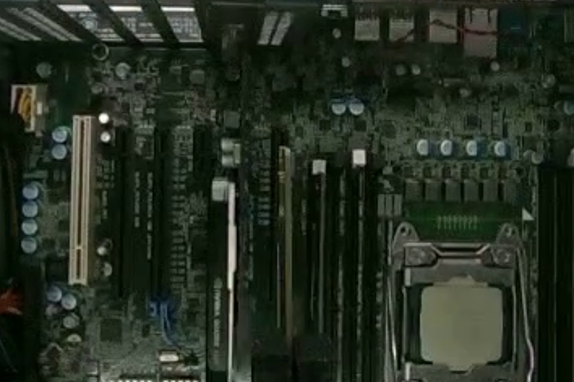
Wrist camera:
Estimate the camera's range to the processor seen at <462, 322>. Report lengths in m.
From where the picture was taken, the processor seen at <462, 322> is about 0.332 m away.
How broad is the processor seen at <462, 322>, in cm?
The width across the processor seen at <462, 322> works out to 4.4 cm.
